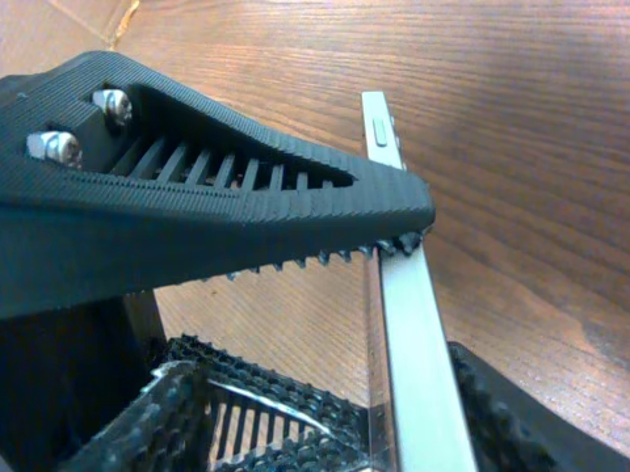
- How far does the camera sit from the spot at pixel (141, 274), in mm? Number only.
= 59
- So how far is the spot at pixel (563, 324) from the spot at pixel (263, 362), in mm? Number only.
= 186
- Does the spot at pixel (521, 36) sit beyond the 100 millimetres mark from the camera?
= Yes
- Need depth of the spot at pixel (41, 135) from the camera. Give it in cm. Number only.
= 6
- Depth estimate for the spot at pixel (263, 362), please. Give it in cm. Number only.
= 30
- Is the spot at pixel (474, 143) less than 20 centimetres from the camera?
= No
